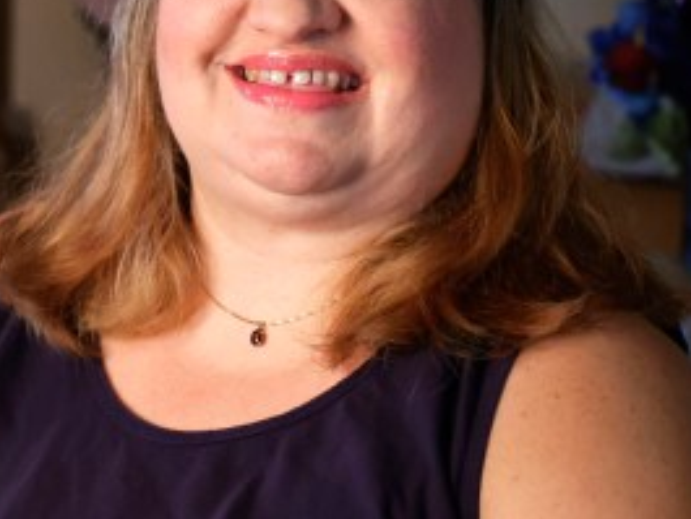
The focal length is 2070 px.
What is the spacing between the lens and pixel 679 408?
110 cm

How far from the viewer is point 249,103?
1224 mm

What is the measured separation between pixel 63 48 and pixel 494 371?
296 centimetres

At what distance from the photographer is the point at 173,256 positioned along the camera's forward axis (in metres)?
1.33

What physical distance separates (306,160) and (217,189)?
0.09 m

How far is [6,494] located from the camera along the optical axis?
47.5 inches

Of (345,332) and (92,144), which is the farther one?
(92,144)

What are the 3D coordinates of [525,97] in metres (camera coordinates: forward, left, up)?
(1.28, -0.11, 0.10)

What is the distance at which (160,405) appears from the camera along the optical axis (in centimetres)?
125

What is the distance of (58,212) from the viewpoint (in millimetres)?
1436

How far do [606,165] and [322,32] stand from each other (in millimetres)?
1053

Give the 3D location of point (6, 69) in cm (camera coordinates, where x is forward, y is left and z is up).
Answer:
(396, 65, 37)

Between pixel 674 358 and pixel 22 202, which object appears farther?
pixel 22 202

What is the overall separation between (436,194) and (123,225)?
23 centimetres

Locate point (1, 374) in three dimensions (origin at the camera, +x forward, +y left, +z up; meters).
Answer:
(1.29, 0.22, -0.07)

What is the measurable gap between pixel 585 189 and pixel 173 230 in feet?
0.88

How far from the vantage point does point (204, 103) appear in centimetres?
125

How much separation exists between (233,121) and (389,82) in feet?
0.32

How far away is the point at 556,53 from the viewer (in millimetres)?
1318

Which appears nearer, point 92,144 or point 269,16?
point 269,16

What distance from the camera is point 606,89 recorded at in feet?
6.66
